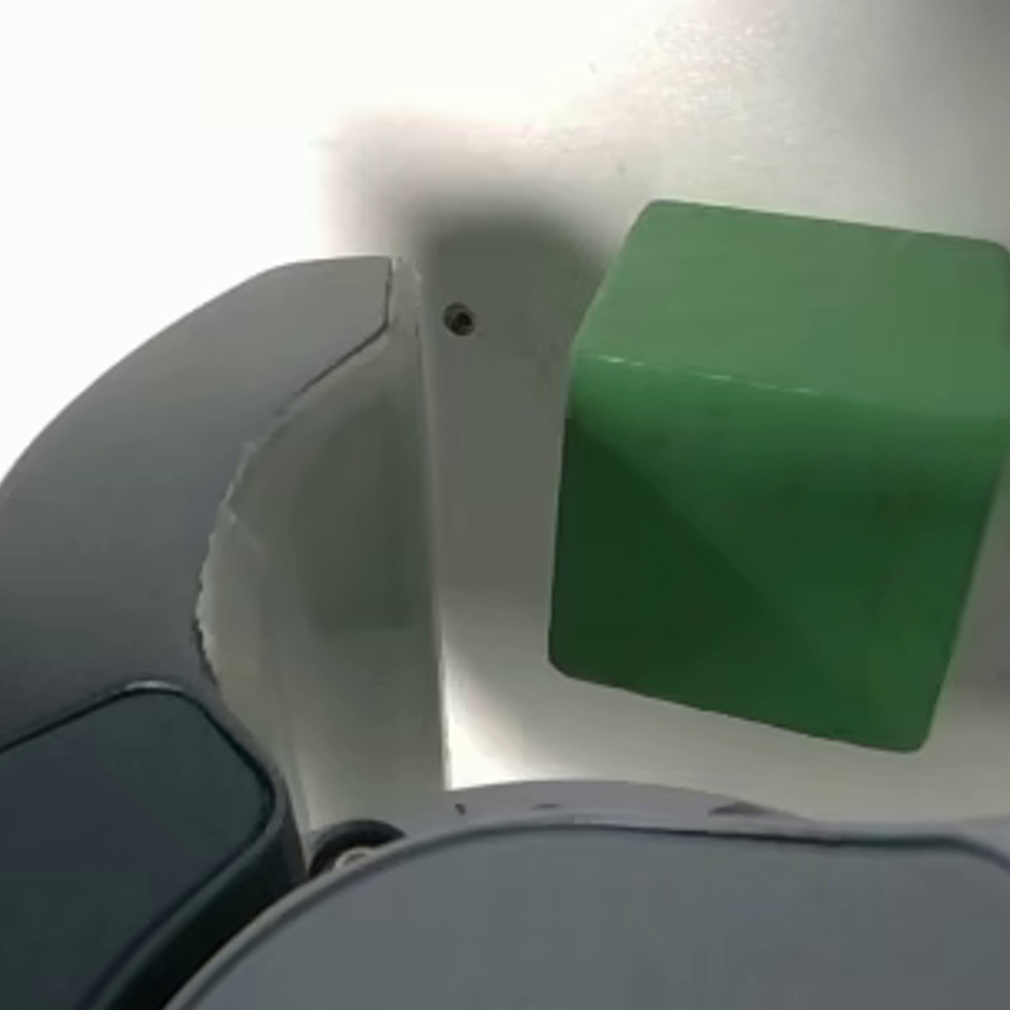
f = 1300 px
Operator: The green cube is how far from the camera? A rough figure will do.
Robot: 5 in or so.
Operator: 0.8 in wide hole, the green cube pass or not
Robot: No.
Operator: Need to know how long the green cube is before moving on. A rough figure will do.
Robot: Around 2 in long.
